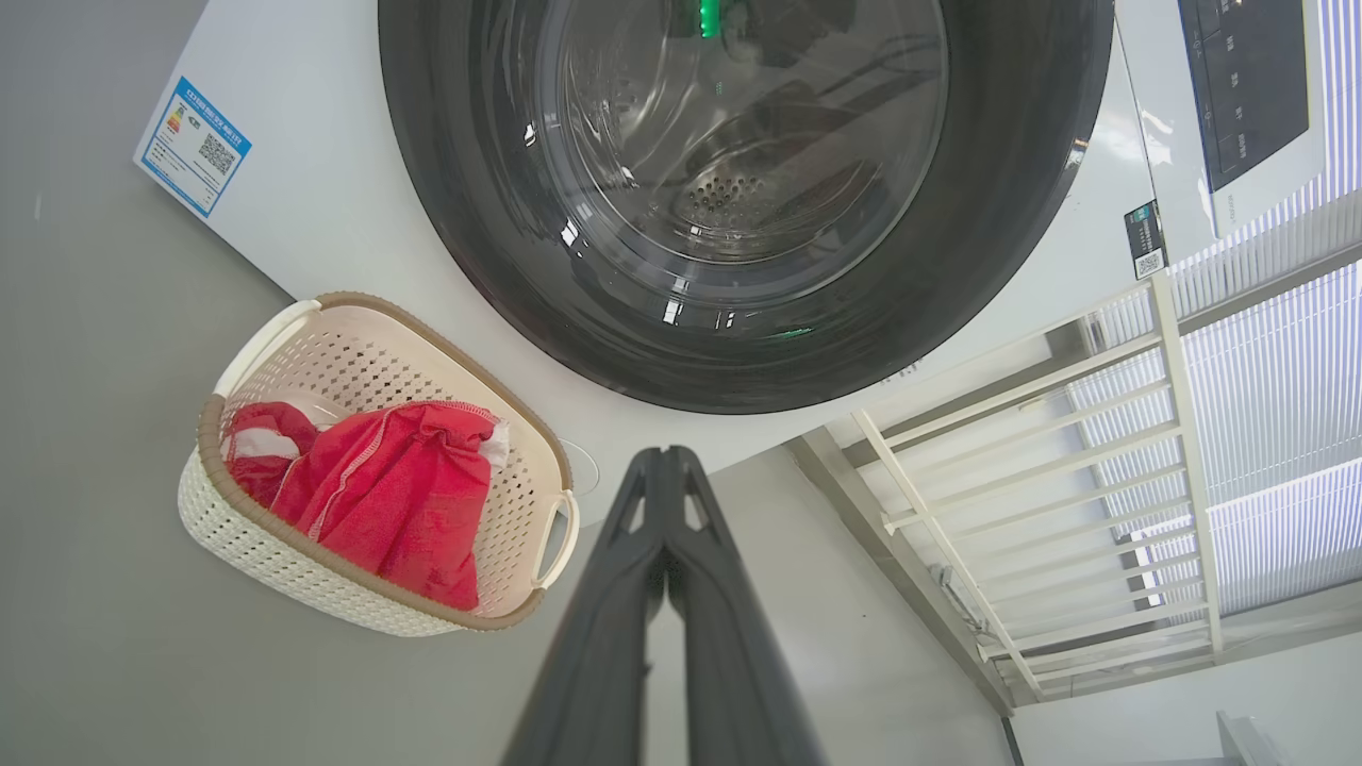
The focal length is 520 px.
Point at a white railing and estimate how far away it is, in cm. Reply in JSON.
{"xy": [1065, 458], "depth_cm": 156.2}
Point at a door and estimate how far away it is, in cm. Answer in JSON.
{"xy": [745, 202], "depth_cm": 44.9}
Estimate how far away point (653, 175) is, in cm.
44.9
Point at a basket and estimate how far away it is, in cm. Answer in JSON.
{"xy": [320, 362], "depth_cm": 46.4}
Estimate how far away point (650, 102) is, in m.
0.422
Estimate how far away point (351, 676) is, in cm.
41.7
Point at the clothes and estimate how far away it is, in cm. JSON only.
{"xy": [395, 500], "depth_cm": 39.3}
